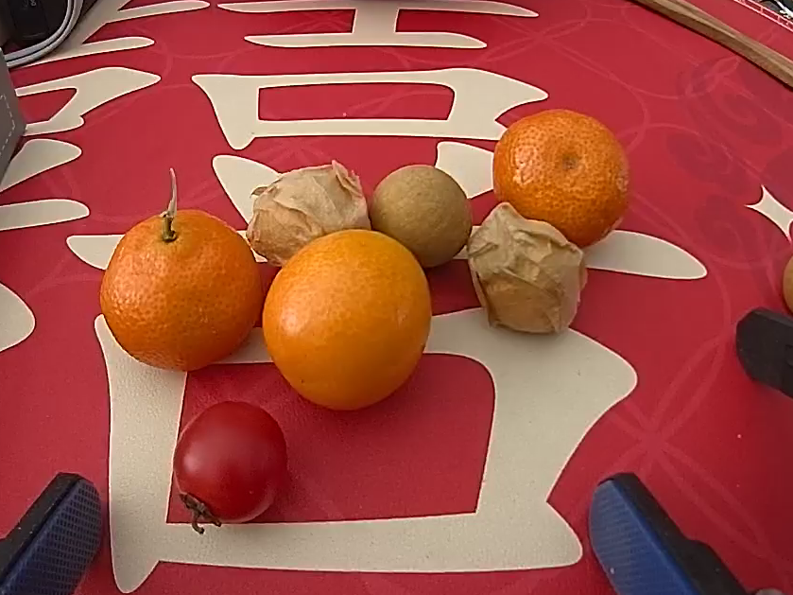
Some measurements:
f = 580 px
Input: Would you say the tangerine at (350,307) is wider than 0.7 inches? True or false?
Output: true
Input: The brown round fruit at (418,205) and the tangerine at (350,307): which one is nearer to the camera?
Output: the tangerine
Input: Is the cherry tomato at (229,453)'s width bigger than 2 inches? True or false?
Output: false
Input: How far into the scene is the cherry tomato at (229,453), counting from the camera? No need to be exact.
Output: about 4 inches
